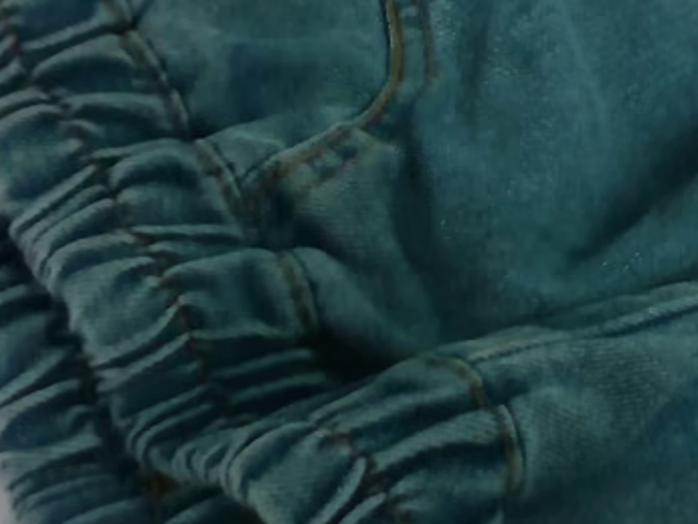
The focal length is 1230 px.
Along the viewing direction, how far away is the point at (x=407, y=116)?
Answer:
About 26.4 cm.
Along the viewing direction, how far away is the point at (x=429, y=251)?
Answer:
About 24.4 cm.
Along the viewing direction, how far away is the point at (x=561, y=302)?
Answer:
About 24.5 cm.
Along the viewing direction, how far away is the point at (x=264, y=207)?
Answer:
About 23.8 cm.
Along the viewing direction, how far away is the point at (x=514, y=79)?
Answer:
About 28.1 cm.
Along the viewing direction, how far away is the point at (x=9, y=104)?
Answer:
About 22.4 cm.
